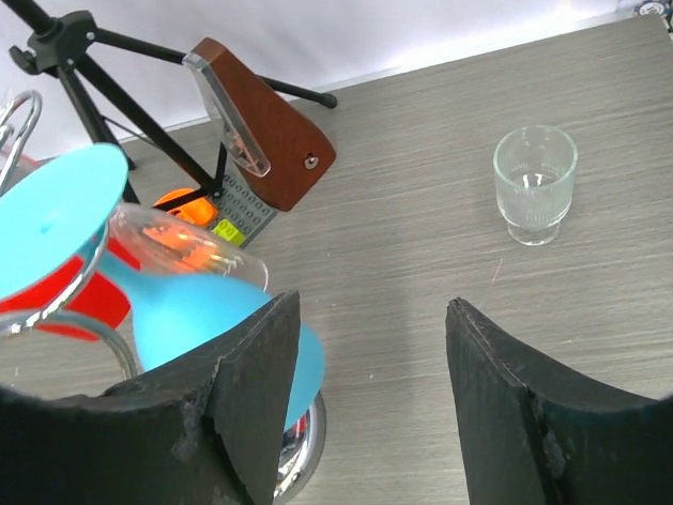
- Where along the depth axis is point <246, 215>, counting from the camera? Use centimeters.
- 60.8 cm
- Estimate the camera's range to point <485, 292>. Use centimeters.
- 45.7 cm
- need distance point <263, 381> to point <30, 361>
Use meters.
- 0.666 m
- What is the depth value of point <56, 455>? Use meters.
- 0.045 m
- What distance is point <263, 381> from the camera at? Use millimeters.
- 106 mm
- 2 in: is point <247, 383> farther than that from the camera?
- yes
